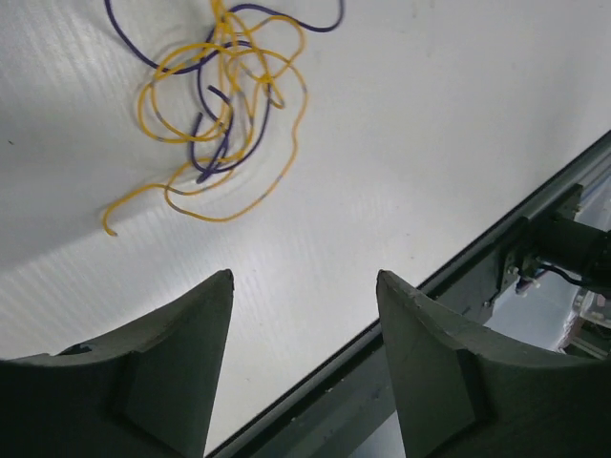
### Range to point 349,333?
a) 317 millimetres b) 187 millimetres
a) 317 millimetres

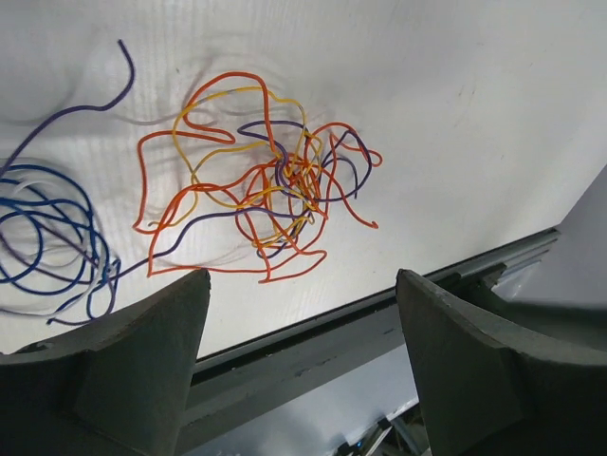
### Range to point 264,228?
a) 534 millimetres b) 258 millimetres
b) 258 millimetres

